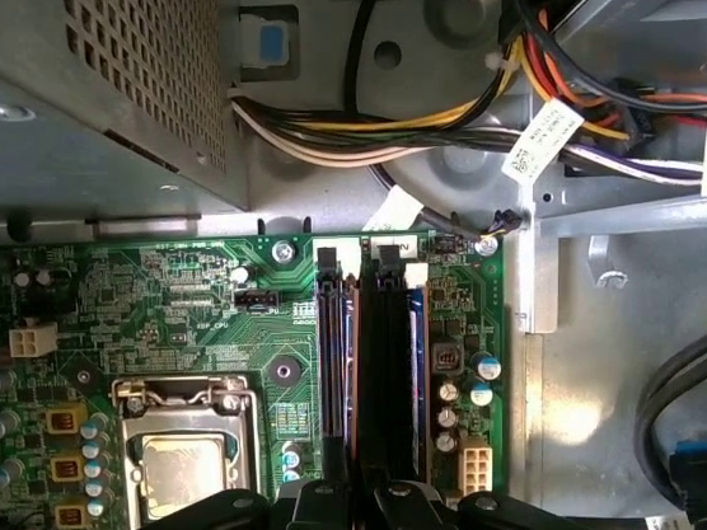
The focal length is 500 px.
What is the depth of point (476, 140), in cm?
17.3
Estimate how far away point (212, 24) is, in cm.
13.6
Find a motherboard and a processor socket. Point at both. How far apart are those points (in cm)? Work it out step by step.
Motherboard: at (98, 385), depth ~ 18.7 cm
Processor socket: at (188, 428), depth ~ 18.3 cm
Offset across the image ~ 3.8 cm
Depth offset = 18.7 - 18.3 = 0.4 cm
Straight-line distance = sqrt(offset across the image**2 + depth offset**2) = sqrt(3.8**2 + 0.4**2) = 3.8 cm
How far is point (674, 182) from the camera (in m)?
0.16
